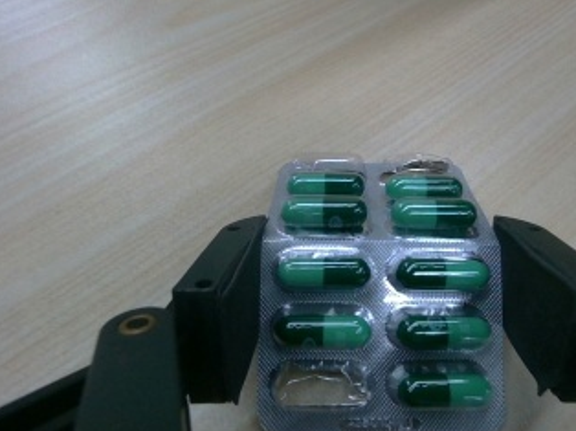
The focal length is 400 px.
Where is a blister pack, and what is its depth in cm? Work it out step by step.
Position in the image: (382, 305)
Opposite edges: (261, 295), (499, 295)
Size in the image = 499 − 261 = 238 px
Real size ≈ 5.2 cm
Distance from the camera = focal length × real size / size in the image = 400 × 5.2 / 238 = 8.7 cm
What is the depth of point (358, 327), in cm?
8.0
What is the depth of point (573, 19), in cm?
17.6
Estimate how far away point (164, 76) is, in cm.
14.9
